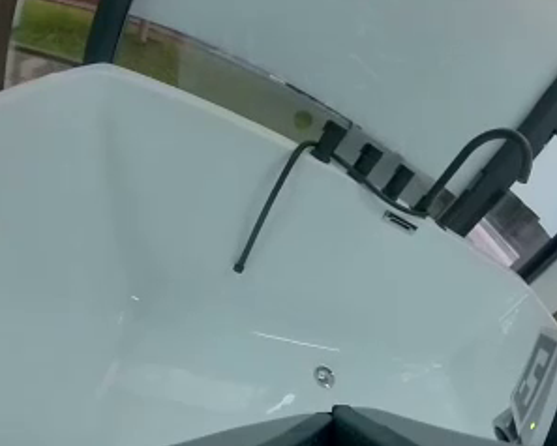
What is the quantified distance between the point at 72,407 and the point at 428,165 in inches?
51.03

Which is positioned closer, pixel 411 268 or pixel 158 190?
pixel 158 190

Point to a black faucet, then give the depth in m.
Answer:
[481,139], 0.522 m

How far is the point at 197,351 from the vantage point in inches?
23.01

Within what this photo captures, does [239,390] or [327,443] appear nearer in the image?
[327,443]

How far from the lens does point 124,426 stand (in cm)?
39.7

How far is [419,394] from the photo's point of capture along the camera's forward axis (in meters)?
0.718

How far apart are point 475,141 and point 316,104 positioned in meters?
0.562

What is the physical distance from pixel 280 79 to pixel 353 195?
0.546 metres

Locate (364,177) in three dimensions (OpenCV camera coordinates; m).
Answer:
(0.176, -0.099, 0.576)

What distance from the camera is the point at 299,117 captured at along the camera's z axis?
0.984 meters

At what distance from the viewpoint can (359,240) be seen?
2.085 feet

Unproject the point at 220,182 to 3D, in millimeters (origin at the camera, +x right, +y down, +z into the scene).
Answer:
(-110, -77, 548)

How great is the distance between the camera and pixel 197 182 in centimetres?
54.1

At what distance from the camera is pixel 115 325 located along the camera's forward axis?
0.524m

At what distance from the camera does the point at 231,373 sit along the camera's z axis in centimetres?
57.3

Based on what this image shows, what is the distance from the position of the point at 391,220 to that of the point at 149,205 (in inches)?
20.24

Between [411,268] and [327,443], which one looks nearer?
[327,443]
